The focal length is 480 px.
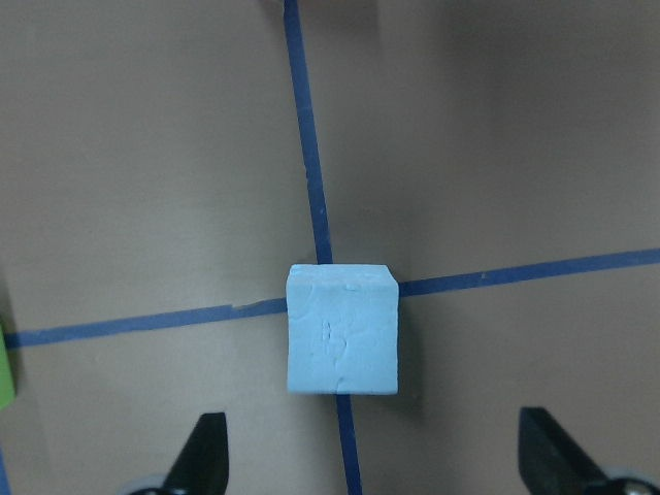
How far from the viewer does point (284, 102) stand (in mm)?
290

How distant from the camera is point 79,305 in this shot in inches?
12.07

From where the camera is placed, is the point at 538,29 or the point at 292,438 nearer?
the point at 538,29

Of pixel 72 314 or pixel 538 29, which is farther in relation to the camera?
pixel 72 314

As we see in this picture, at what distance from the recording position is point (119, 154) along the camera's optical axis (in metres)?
0.293

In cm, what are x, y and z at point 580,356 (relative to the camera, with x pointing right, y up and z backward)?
(16.3, -7.1, -31.6)

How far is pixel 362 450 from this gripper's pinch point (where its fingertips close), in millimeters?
181

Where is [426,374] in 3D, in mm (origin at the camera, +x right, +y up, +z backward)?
(62, -83, -316)

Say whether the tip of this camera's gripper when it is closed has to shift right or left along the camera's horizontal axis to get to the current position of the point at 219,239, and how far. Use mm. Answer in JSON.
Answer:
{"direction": "left", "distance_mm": 84}

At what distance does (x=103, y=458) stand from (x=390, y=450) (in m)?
0.193

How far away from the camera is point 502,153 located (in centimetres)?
29.7

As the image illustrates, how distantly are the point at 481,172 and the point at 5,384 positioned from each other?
331 millimetres

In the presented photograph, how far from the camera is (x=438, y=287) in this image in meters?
0.308

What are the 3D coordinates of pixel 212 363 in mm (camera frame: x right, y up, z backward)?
(-78, -75, -313)

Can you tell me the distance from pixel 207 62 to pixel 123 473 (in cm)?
27.5

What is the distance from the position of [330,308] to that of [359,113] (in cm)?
12.3

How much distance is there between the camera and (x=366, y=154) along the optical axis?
295 millimetres

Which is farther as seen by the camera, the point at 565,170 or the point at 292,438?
the point at 292,438

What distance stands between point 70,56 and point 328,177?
0.557ft

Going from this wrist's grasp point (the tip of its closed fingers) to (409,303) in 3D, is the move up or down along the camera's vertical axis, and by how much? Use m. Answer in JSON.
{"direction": "up", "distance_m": 0.022}

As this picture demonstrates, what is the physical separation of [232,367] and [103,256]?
0.108m

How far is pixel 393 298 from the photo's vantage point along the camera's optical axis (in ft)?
0.818

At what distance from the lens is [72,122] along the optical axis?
29.0 cm

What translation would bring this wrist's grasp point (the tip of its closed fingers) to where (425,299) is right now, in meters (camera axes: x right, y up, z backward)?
(0.047, 0.025, -0.149)

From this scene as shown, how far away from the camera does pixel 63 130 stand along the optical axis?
29.1 centimetres
